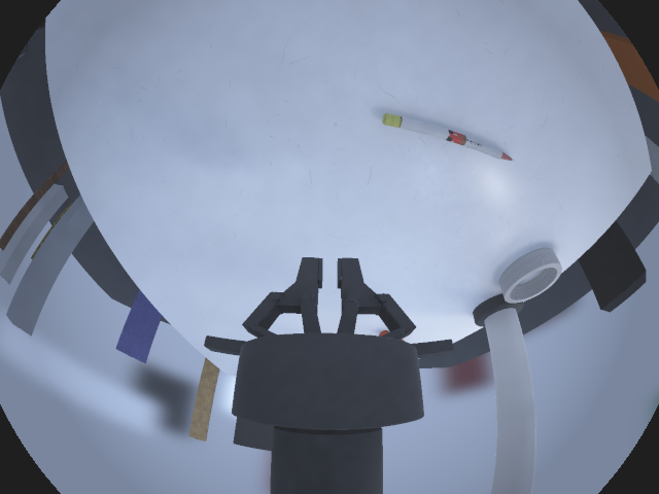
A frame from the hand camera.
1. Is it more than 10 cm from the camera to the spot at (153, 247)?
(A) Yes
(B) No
A
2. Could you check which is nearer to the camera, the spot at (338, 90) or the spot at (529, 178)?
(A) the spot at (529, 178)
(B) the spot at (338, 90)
B
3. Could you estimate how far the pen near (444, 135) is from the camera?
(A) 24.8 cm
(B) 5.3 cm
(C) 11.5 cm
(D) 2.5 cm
C
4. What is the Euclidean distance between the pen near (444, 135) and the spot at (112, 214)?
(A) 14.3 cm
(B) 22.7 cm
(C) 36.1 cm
C
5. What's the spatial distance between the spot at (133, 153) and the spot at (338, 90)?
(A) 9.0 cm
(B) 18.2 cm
B
